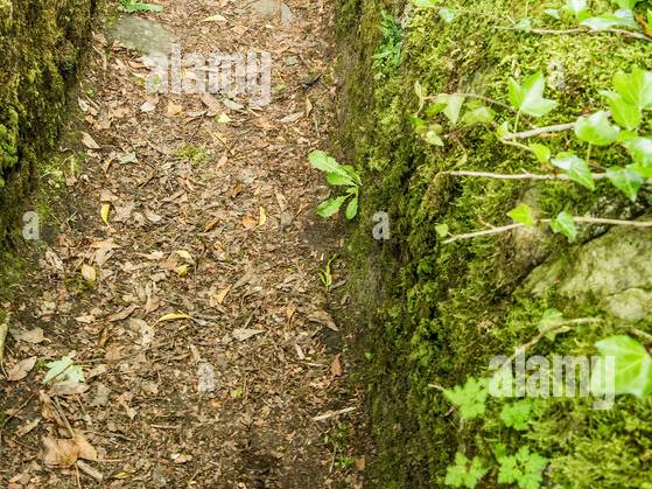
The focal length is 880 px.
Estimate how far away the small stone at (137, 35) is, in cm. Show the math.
Endpoints: (112, 23), (172, 48)
Real size ≈ 38.9 cm
Size in the image = √((172 − 112)² + (48 − 23)²) = 65 px
Depth = focal length × real size ÷ size in the image = 880 × 38.9 ÷ 65 = 526.6 cm
